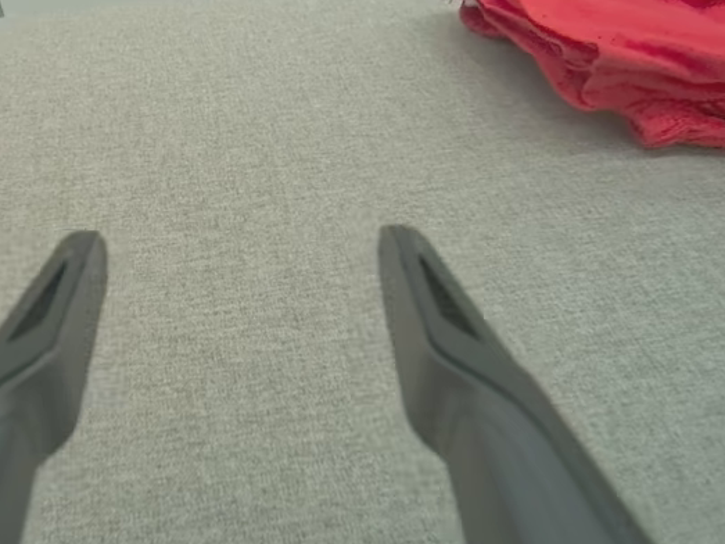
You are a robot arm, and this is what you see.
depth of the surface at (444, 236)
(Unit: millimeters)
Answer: Somewhere near 254 mm.
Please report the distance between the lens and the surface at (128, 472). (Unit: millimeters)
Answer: Maybe 185 mm.
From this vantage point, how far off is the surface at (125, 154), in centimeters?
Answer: Around 28 cm.
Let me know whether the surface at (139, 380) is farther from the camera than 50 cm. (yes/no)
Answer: no
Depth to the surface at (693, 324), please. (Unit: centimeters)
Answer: Close to 24 cm.
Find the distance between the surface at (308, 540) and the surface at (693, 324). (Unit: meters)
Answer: roughly 0.14 m
